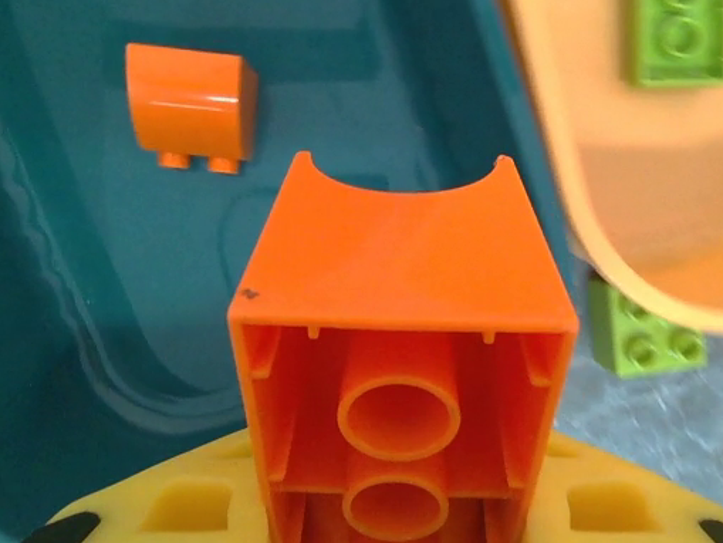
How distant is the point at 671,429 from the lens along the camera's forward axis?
209 mm

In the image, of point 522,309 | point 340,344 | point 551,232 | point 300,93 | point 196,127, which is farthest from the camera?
point 300,93

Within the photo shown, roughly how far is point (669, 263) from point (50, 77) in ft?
0.73

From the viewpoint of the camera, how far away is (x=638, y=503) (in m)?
0.07

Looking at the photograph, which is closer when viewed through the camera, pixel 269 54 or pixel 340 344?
pixel 340 344

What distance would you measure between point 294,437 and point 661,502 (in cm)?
4.3

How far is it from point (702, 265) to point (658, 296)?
0.07 m

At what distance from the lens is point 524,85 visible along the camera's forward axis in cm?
13.1

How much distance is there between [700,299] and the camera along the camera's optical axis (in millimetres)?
151

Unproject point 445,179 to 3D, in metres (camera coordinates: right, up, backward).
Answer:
(0.029, 0.031, -0.190)

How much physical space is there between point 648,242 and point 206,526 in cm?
18.1

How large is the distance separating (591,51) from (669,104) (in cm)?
3.5

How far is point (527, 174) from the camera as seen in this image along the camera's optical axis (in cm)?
13.2

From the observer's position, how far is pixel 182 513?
67 mm

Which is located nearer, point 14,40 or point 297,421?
point 297,421

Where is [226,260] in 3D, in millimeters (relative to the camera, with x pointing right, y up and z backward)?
(-46, 4, -195)

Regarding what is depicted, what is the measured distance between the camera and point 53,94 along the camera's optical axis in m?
0.19

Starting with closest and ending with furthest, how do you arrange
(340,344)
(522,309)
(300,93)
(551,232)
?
1. (522,309)
2. (340,344)
3. (551,232)
4. (300,93)

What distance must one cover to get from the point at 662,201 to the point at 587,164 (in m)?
0.03

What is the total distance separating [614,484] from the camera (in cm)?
6.9

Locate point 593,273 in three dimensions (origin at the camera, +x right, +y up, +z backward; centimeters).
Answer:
(8.4, -0.1, -19.9)

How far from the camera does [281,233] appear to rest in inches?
2.38

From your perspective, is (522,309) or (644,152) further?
(644,152)
